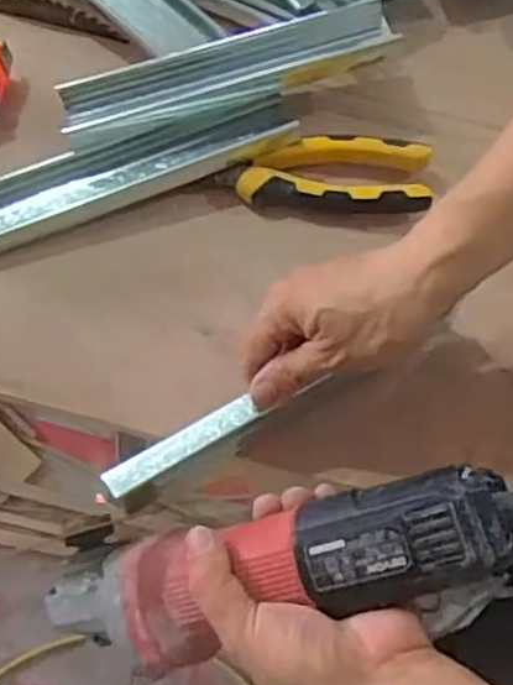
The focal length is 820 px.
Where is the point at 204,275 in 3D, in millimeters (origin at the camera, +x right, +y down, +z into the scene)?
(-35, -46, 552)

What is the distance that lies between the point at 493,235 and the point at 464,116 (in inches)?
9.36

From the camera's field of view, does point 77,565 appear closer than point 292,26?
Yes

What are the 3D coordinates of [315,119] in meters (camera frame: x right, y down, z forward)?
(0.043, -0.163, 0.592)

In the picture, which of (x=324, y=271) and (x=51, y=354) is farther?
(x=51, y=354)

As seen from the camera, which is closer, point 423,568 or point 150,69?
point 423,568

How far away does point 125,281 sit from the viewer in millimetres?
545

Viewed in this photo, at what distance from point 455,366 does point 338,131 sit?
0.191 metres

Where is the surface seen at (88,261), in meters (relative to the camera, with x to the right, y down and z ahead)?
(-0.113, -0.055, 0.553)

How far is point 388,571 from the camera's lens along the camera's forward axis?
0.388m

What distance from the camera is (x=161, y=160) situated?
0.575 metres

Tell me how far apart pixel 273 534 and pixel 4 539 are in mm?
906

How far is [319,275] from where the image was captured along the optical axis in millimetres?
462

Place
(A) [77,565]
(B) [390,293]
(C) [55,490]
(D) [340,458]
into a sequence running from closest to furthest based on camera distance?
(B) [390,293], (A) [77,565], (D) [340,458], (C) [55,490]

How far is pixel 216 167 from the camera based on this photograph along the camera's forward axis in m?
0.560

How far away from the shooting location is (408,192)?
557 millimetres

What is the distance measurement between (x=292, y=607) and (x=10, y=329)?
25.7cm

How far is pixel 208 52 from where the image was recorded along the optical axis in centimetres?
56.5

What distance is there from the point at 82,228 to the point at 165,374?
116mm

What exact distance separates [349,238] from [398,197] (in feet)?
0.147

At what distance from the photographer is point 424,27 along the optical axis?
2.065 ft

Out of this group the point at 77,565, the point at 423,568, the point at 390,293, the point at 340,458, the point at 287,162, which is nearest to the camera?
the point at 423,568

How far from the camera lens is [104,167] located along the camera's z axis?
0.572m
